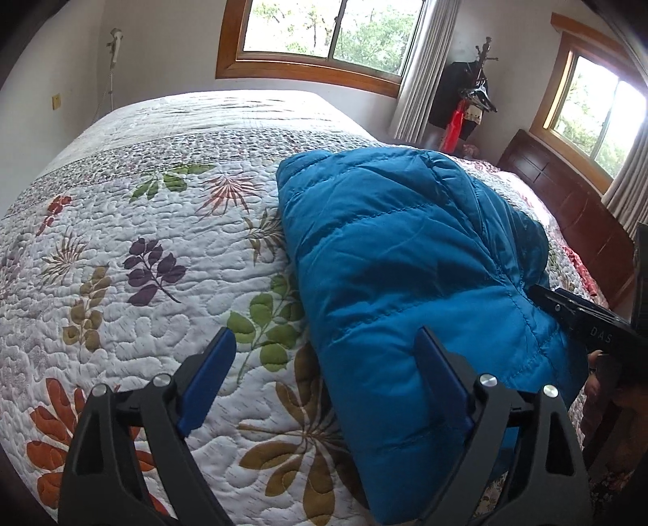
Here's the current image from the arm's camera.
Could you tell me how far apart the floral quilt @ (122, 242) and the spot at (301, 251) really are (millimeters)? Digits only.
207
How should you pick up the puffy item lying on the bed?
Pinch a fold of the fabric gently and lift slowly, without snagging the bedding.
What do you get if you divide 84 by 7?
Dividing 84 by 7 gives 12.
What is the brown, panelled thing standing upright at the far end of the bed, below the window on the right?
A headboard
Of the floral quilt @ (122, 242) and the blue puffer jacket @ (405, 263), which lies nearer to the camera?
blue puffer jacket
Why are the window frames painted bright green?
They aren't green; they're brown wood.
